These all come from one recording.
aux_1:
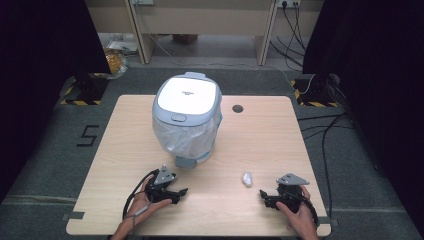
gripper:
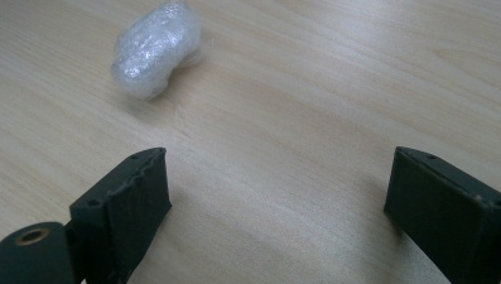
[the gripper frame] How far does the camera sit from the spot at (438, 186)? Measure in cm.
6.8cm
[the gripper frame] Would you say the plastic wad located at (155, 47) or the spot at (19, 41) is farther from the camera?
The spot at (19, 41)
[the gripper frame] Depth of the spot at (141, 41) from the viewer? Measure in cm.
11.6cm
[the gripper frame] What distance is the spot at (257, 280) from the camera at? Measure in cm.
9.5cm
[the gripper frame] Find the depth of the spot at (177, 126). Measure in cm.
12.4cm
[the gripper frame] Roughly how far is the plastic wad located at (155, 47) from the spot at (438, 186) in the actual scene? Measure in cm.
11.1cm
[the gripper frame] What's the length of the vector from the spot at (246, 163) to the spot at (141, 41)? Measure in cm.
6.8cm
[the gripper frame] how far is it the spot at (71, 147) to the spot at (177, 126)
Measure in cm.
4.6cm
